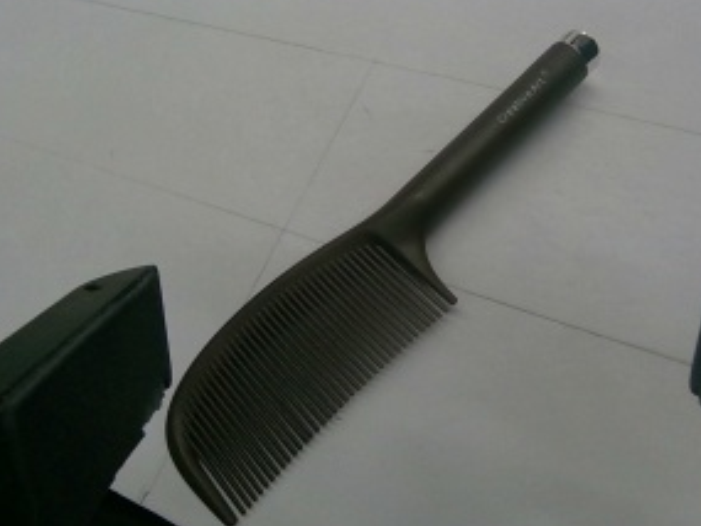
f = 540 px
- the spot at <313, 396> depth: 19 cm
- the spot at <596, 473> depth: 16 cm
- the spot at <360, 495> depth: 17 cm
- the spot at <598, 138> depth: 21 cm
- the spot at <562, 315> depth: 18 cm
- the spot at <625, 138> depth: 21 cm
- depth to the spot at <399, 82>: 24 cm
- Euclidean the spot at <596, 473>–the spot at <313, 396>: 9 cm
